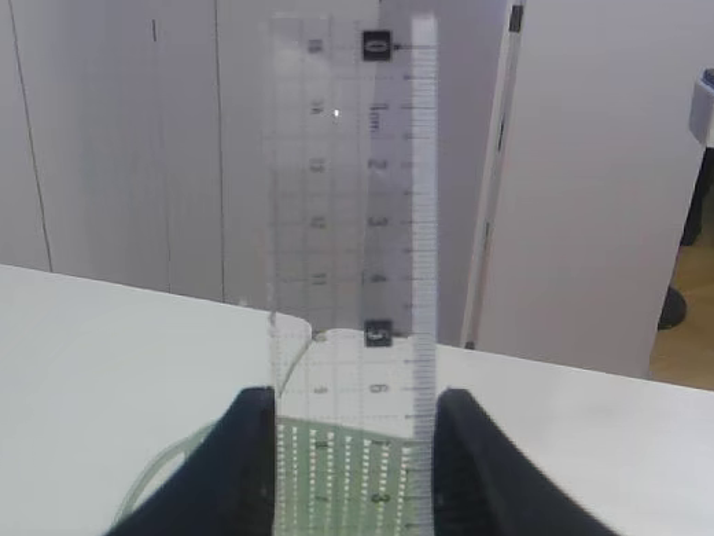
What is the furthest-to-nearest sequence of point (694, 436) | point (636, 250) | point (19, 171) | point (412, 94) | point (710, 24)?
point (636, 250) → point (710, 24) → point (19, 171) → point (694, 436) → point (412, 94)

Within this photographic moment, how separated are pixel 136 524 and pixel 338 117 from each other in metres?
0.07

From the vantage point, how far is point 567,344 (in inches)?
66.52

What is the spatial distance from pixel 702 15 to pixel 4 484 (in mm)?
1425

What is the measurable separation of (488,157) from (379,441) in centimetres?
146.7

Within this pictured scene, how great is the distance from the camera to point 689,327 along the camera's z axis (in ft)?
8.42

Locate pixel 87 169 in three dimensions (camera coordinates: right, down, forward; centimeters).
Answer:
(-57.9, -21.1, 144.2)

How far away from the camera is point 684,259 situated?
10.465ft

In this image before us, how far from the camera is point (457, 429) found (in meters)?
0.10

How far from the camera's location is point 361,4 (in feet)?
5.56

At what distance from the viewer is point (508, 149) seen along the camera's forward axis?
1503 mm

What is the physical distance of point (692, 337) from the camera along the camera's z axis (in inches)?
98.38

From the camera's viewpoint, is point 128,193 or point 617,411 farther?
point 128,193

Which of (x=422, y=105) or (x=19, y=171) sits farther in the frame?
(x=19, y=171)

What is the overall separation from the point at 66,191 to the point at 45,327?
0.76 metres

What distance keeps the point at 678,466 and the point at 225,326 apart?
44.8cm

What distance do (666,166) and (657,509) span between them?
1.14 metres

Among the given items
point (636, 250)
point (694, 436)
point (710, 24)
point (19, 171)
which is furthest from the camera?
point (636, 250)

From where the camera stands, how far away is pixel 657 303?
1.63 metres

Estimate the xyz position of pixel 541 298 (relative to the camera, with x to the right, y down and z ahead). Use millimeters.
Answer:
(444, 74, 1641)

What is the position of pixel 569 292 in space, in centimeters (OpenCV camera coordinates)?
(50.5, 5.7, 162.6)

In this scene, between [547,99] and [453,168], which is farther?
[453,168]

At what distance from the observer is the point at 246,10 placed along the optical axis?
5.766ft
